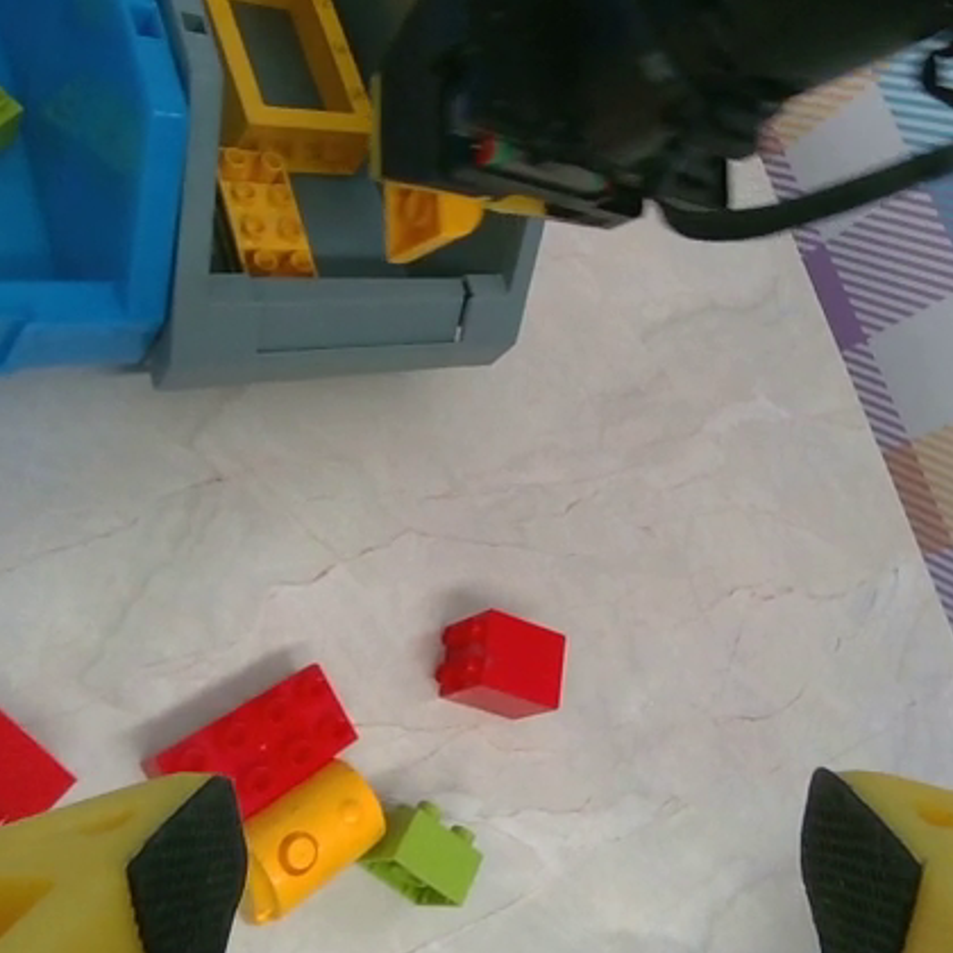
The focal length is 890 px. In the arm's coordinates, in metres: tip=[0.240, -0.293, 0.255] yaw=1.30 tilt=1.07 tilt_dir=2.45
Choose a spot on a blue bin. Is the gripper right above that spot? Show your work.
Blue bin: pixel (39, 264)
Going straight down, the gripper lands at: (42, 899)
Error right in the image ≈ -0.048 m
Error up in the image ≈ 0.210 m
Image right, in the arm's axes = (cos(yaw), sin(yaw)) = (cos(1.30), sin(1.30)) = (0.267, 0.964)
Image up, in the arm's axes = (-sin(yaw), cos(yaw)) = (-0.964, 0.267)
Move = error right * image right + error up * image up = -0.048 * (0.267, 0.964) + 0.210 * (-0.964, 0.267) = (-0.215, 0.010) m
New position = tip + move = (0.240, -0.293) + (-0.215, 0.010) = (0.025, -0.283) m
Length of the move = sqrt((-0.215)^2 + 0.010^2) = 0.215 m
Lined up (within 0.02 m)? 0.215 >= 0.02, so no
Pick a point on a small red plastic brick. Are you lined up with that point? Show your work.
Small red plastic brick: pixel (282, 736)
Going straight down, the gripper lands at: (42, 899)
Error right in the image ≈ 0.061 m
Error up in the image ≈ 0.051 m
Image right, in the arm's axes = (cos(yaw), sin(yaw)) = (cos(1.30), sin(1.30)) = (0.267, 0.964)
Image up, in the arm's axes = (-sin(yaw), cos(yaw)) = (-0.964, 0.267)
Move = error right * image right + error up * image up = 0.061 * (0.267, 0.964) + 0.051 * (-0.964, 0.267) = (-0.033, 0.072) m
New position = tip + move = (0.240, -0.293) + (-0.033, 0.072) = (0.207, -0.221) m
Length of the move = sqrt((-0.033)^2 + 0.072^2) = 0.079 m
Lined up (within 0.02 m)? 0.079 >= 0.02, so no
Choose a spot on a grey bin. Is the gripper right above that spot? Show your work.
Grey bin: pixel (448, 309)
Going straight down, the gripper lands at: (42, 899)
Error right in the image ≈ 0.092 m
Error up in the image ≈ 0.215 m
Image right, in the arm's axes = (cos(yaw), sin(yaw)) = (cos(1.30), sin(1.30)) = (0.267, 0.964)
Image up, in the arm's axes = (-sin(yaw), cos(yaw)) = (-0.964, 0.267)
Move = error right * image right + error up * image up = 0.092 * (0.267, 0.964) + 0.215 * (-0.964, 0.267) = (-0.183, 0.146) m
New position = tip + move = (0.240, -0.293) + (-0.183, 0.146) = (0.057, -0.147) m
Length of the move = sqrt((-0.183)^2 + 0.146^2) = 0.234 m
Lined up (within 0.02 m)? 0.234 >= 0.02, so no
